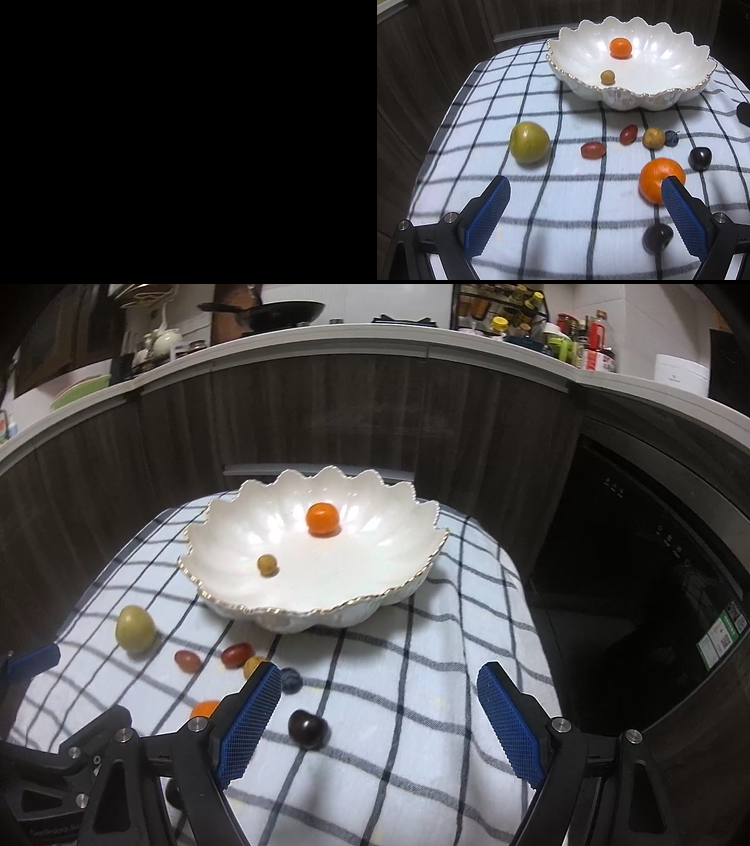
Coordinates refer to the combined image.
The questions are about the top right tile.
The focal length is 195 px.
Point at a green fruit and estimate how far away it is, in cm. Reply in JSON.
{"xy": [529, 142], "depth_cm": 20.0}
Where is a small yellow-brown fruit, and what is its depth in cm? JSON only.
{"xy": [607, 76], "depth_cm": 30.2}
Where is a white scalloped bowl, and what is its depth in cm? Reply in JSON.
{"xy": [679, 65], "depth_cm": 32.8}
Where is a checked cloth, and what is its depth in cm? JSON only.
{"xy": [556, 224], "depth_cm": 17.1}
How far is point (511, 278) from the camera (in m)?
0.129
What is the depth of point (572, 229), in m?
0.167
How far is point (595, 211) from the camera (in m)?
0.179
